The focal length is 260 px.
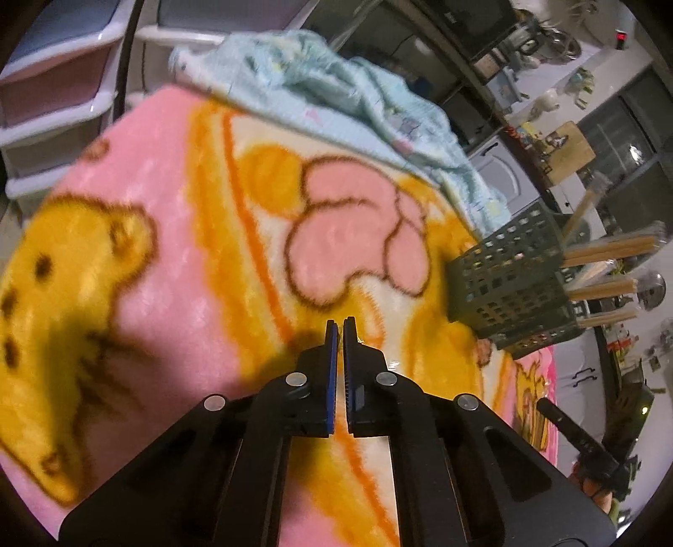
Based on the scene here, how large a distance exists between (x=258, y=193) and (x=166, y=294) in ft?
0.28

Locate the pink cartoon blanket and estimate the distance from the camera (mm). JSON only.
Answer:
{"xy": [177, 253], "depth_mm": 112}

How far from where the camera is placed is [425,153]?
291 mm

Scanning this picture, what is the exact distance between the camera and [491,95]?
0.85m

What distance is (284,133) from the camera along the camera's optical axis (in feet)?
0.65

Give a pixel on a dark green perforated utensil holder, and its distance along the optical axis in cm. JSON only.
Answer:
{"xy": [505, 286], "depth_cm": 17.9}

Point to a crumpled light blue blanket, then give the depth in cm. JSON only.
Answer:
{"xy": [337, 93], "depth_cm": 23.7}

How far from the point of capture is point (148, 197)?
111 mm

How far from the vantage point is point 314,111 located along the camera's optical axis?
0.764 feet

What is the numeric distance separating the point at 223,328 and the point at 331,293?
6.8 cm

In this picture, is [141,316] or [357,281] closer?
[141,316]

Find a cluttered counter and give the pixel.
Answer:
(560, 139)

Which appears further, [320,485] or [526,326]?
[526,326]

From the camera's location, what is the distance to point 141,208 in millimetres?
107

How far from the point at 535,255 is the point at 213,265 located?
22.4 centimetres

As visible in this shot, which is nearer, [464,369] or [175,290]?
[175,290]

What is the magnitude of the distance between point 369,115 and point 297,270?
0.23 m

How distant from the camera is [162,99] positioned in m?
0.14

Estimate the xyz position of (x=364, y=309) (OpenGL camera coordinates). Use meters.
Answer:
(0.018, -0.026, -0.164)

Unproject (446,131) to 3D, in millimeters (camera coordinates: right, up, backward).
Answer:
(170, 211, -335)

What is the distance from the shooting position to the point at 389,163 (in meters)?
0.27
